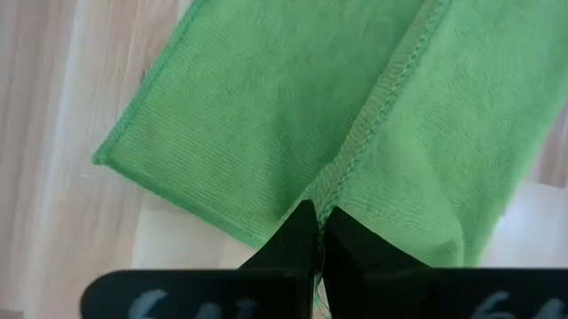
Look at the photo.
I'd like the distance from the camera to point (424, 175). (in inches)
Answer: approximately 5.9 in
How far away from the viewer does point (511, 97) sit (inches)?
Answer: approximately 6.2 in
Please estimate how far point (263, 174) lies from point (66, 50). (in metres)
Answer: approximately 0.108 m
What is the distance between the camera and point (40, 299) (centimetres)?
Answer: approximately 14.0 cm
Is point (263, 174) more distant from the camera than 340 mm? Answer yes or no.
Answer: no
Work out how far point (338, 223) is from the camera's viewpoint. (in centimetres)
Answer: approximately 8.2 cm
